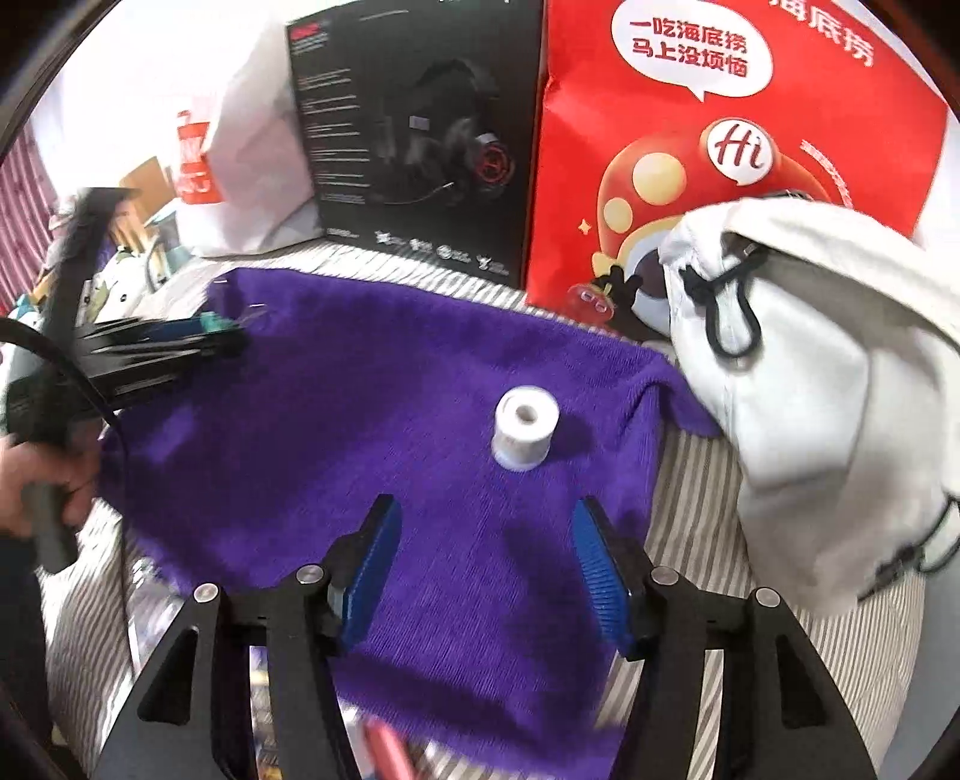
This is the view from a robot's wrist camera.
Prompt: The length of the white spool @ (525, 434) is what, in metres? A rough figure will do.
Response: Maybe 0.04 metres.

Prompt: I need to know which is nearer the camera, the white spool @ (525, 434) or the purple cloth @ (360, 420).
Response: The white spool is nearer the lens.

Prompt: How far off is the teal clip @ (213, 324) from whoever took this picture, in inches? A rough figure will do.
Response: Depth: 8 inches.

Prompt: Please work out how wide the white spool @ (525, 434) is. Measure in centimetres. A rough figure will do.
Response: About 3 centimetres, judging by the image.

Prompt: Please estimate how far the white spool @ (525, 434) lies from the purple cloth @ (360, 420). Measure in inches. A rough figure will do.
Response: Close to 4 inches.

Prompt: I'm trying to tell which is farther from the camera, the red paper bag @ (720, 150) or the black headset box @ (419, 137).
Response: The more distant is the black headset box.

